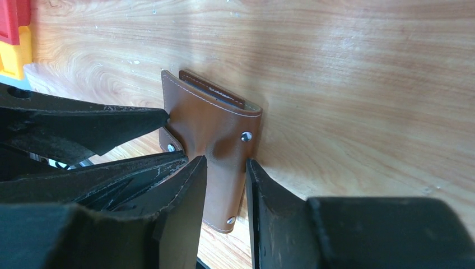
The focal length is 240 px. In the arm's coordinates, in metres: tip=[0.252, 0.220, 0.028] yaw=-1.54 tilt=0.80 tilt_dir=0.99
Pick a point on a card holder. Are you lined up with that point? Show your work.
Card holder: pixel (212, 129)
Going straight down, the gripper lands at: (228, 160)
Gap right in the image ≈ -0.012 m
Gap up in the image ≈ 0.018 m
Image right, in the arm's axes = (cos(yaw), sin(yaw)) = (cos(-1.54), sin(-1.54)) = (0.031, -1.000)
Image up, in the arm's axes = (-sin(yaw), cos(yaw)) = (1.000, 0.031)
Move = gap right × image right + gap up × image up = -0.012 × (0.031, -1.000) + 0.018 × (1.000, 0.031) = (0.018, 0.013) m
Goal = tip + move = (0.252, 0.220) + (0.018, 0.013) = (0.270, 0.233) m
Length of the move = √(0.018² + 0.013²) = 0.022 m
Lined up (within 0.02 m)? 0.022 ≥ 0.02, so no
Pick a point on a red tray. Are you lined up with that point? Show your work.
Red tray: pixel (20, 14)
Going straight down, the gripper lands at: (228, 160)
Gap right in the image ≈ -0.390 m
Gap up in the image ≈ 0.089 m
Image right, in the arm's axes = (cos(yaw), sin(yaw)) = (cos(-1.54), sin(-1.54)) = (0.031, -1.000)
Image up, in the arm's axes = (-sin(yaw), cos(yaw)) = (1.000, 0.031)
Move = gap right × image right + gap up × image up = -0.390 × (0.031, -1.000) + 0.089 × (1.000, 0.031) = (0.077, 0.393) m
Goal = tip + move = (0.252, 0.220) + (0.077, 0.393) = (0.329, 0.613) m
Length of the move = √(0.077² + 0.393²) = 0.400 m
Lined up (within 0.02 m)? 0.400 ≥ 0.02, so no
